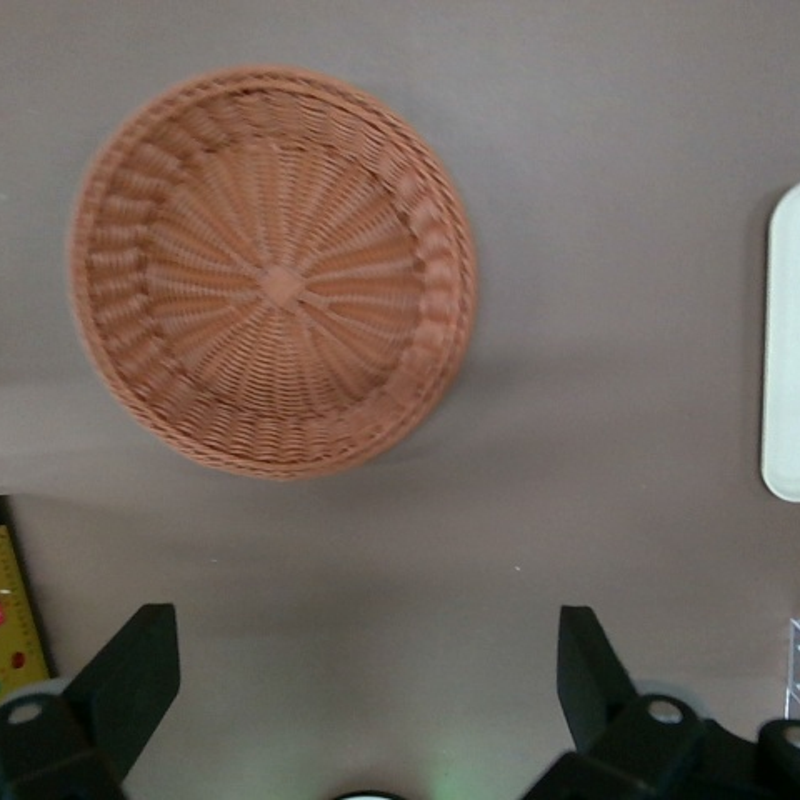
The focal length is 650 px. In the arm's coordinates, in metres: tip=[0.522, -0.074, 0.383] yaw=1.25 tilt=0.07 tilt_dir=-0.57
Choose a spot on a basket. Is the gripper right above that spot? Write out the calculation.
Basket: at (275, 267)
Going straight down, the gripper lands at: (410, 369)
Error right in the image ≈ -0.105 m
Error up in the image ≈ 0.079 m
Image right, in the arm's axes = (cos(yaw), sin(yaw)) = (cos(1.25), sin(1.25)) = (0.315, 0.949)
Image up, in the arm's axes = (-sin(yaw), cos(yaw)) = (-0.949, 0.315)
Move = error right × image right + error up × image up = -0.105 × (0.315, 0.949) + 0.079 × (-0.949, 0.315) = (-0.108, -0.075) m
Goal = tip + move = (0.522, -0.074) + (-0.108, -0.075) = (0.414, -0.149) m
Distance to move = √((-0.108)² + (-0.075)²) = 0.131 m
Lined up (within 0.02 m)? 0.131 ≥ 0.02, so no
